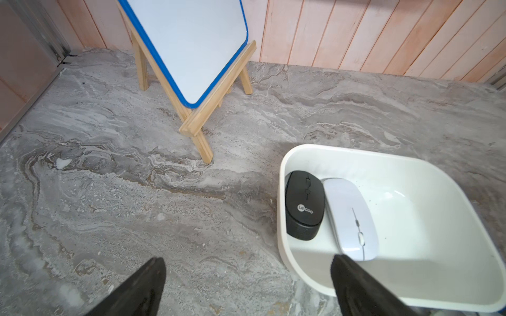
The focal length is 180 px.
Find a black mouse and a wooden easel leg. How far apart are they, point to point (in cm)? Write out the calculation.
Black mouse: at (304, 192), depth ≈ 24.7 cm
Wooden easel leg: at (141, 70), depth ≈ 32.0 cm
Gap across the image ≈ 33.4 cm
Depth gap = 32.0 - 24.7 = 7.3 cm
Distance = √(gap across the image² + depth gap²) = √(33.4² + 7.3²) = 34.2 cm
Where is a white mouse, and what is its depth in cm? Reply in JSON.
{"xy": [350, 216], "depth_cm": 24.0}
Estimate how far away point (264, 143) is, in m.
0.32
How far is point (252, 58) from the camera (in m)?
0.46
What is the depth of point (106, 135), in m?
0.30
